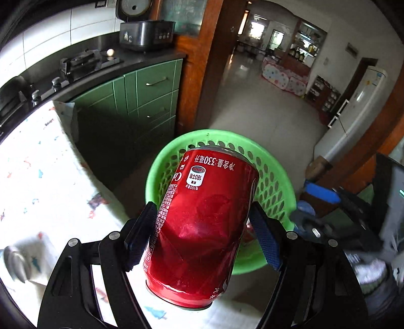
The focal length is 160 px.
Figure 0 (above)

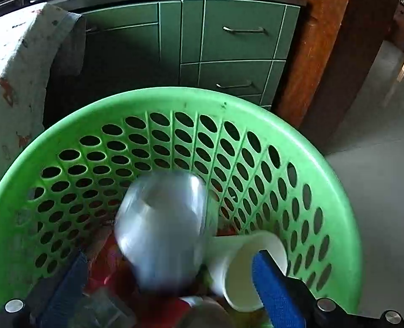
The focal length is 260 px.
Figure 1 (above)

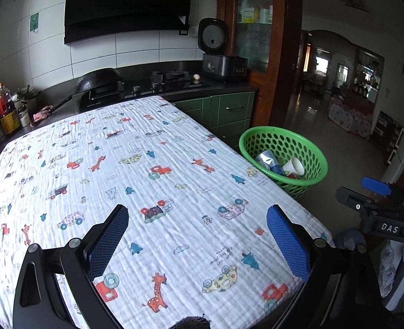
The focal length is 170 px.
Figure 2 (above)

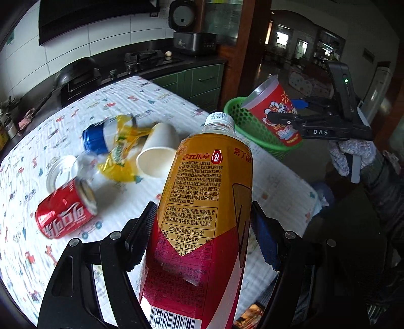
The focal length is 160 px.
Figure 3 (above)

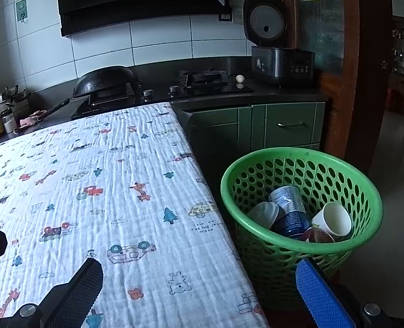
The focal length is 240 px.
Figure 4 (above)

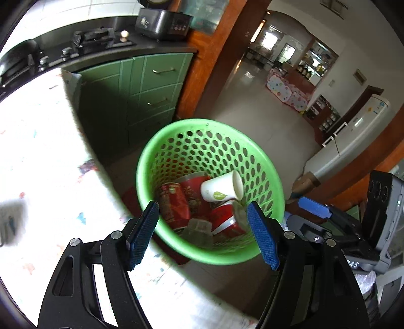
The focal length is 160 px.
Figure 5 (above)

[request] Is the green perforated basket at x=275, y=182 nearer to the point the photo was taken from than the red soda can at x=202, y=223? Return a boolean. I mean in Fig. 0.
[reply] False
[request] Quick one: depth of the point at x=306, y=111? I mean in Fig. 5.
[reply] 312.9 cm
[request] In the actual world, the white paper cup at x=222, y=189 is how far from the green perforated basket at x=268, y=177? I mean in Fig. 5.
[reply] 10.1 cm
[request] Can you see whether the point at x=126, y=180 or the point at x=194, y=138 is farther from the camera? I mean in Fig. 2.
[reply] The point at x=194, y=138
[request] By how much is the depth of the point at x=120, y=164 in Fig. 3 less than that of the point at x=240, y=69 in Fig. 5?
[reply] 311.4 cm
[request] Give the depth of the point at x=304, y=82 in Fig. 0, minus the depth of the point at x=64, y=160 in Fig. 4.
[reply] 232.3 cm
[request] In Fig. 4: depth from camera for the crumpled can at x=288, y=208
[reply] 40.2 cm
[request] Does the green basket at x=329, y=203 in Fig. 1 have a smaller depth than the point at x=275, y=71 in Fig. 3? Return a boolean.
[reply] True
